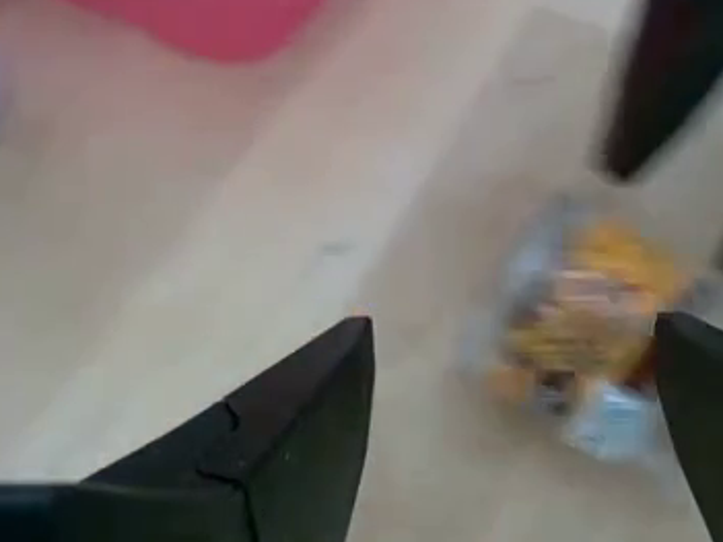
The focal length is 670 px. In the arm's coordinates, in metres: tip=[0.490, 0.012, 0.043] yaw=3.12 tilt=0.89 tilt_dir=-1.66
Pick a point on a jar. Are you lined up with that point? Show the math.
Jar: at (577, 326)
Going straight down, the gripper lands at: (479, 405)
Error right in the picture: about 0.013 m
Error up in the picture: about 0.004 m
Picture right, in the arm's axes = (cos(yaw), sin(yaw)) = (cos(3.12), sin(3.12)) = (-1.000, 0.022)
Picture up, in the arm's axes = (-sin(yaw), cos(yaw)) = (-0.022, -1.000)
Move = error right * picture right + error up * picture up = 0.013 * (-1.000, 0.022) + 0.004 * (-0.022, -1.000) = (-0.013, -0.004) m
New position = tip + move = (0.490, 0.012) + (-0.013, -0.004) = (0.477, 0.008) m
Length of the move = sqrt((-0.013)^2 + (-0.004)^2) = 0.014 m
Lined up (within 0.02 m)? 0.014 < 0.02, so yes
